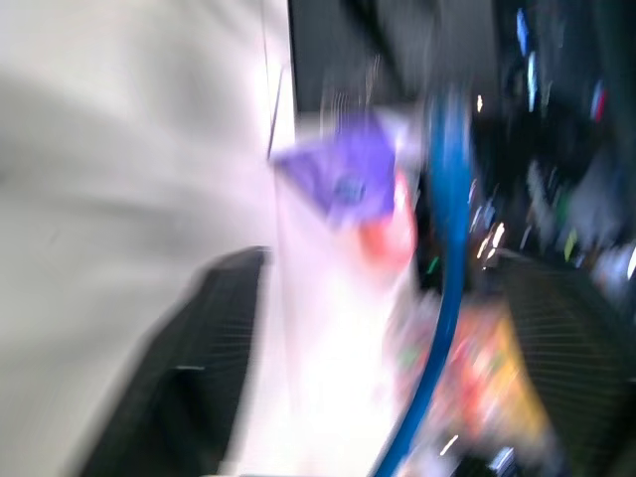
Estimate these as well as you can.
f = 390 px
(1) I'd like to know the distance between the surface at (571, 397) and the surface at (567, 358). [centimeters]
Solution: 0.7
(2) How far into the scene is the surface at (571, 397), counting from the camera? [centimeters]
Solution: 6.8
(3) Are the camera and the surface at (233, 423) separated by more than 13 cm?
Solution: No.
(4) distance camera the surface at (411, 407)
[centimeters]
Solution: 9.5
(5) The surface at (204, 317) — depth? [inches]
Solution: 2.7
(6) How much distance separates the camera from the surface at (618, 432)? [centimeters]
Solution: 6.4
